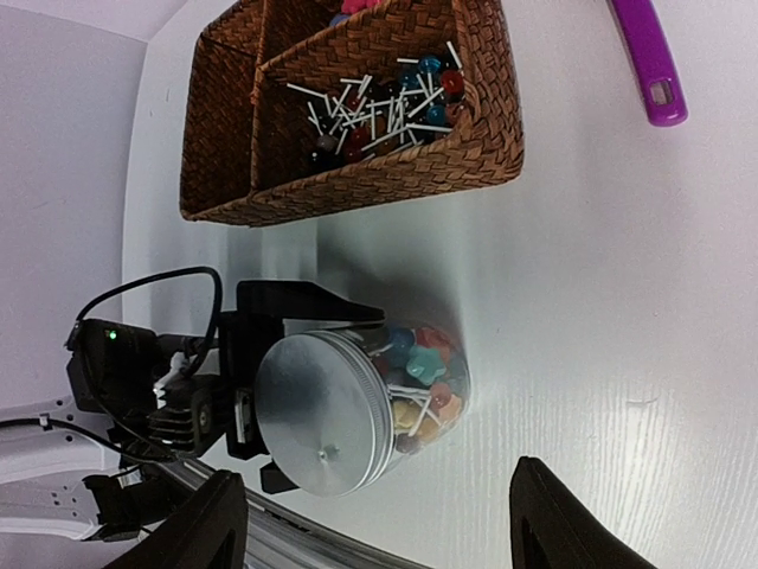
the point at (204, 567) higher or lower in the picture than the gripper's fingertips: Lower.
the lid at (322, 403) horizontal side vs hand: Left.
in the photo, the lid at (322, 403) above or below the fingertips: Above.
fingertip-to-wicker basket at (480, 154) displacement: 5.5 centimeters to the right; 6.2 centimeters up; 13.2 centimeters forward.
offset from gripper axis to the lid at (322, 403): 2.1 centimeters to the left; 4.2 centimeters down.
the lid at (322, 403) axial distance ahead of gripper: 7.9 centimeters.
